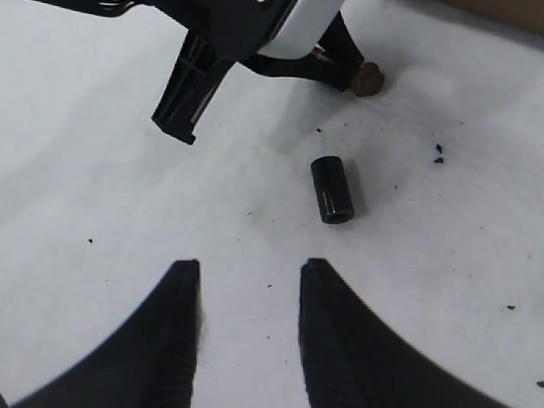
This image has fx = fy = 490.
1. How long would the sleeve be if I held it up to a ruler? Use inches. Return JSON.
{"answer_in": 1.5}
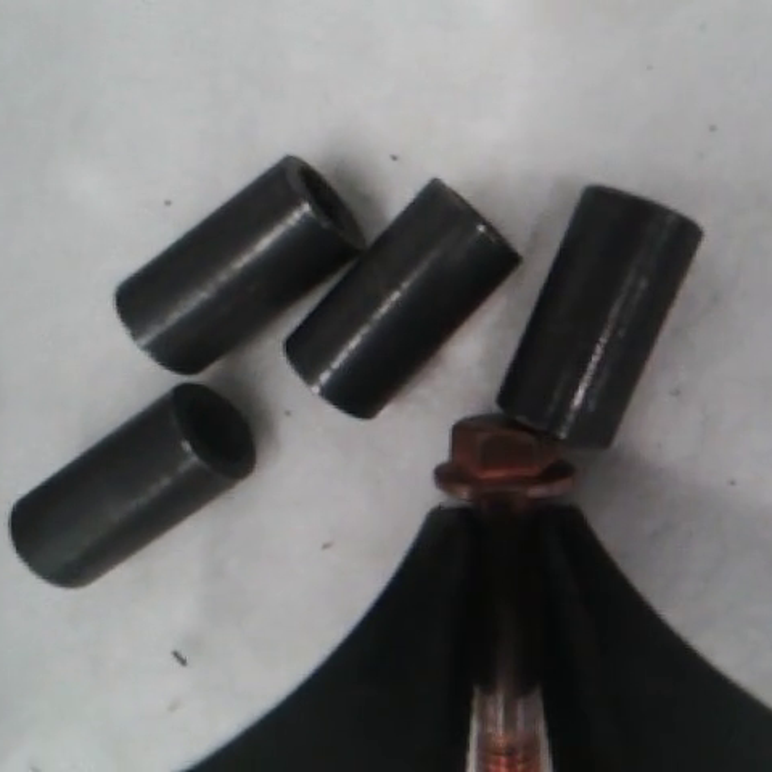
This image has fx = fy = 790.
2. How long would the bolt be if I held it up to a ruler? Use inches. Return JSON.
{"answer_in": 0.6}
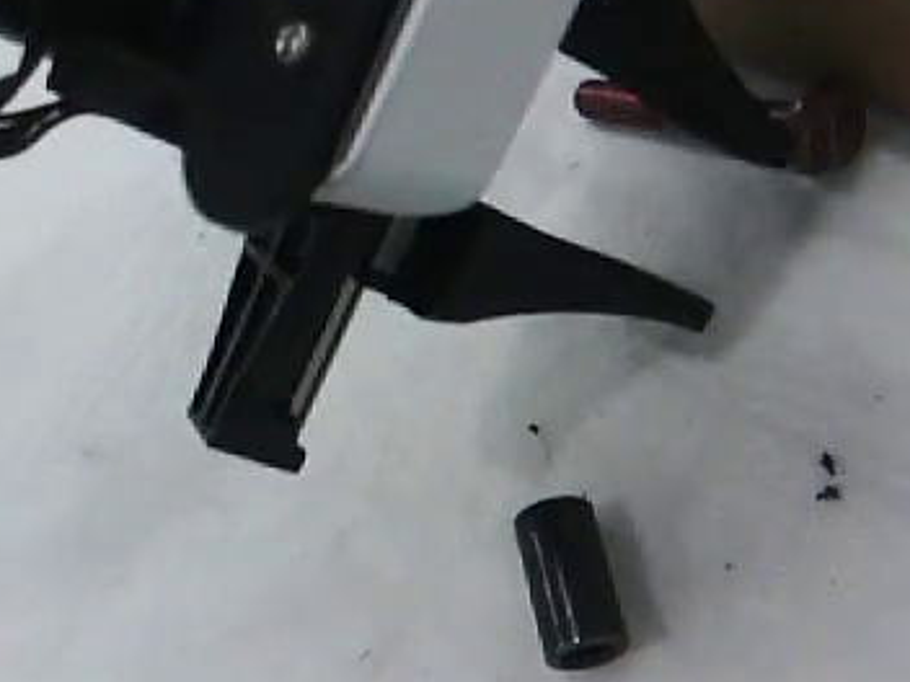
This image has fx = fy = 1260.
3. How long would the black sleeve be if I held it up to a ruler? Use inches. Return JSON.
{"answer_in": 1.5}
